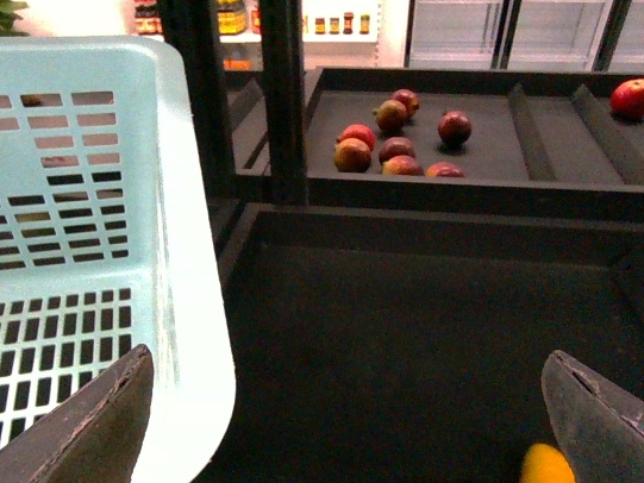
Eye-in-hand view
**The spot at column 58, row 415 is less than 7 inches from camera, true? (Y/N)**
Y

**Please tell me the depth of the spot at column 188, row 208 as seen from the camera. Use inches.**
I'd estimate 8.2 inches.

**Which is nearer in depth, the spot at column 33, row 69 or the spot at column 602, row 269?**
The spot at column 33, row 69 is closest.

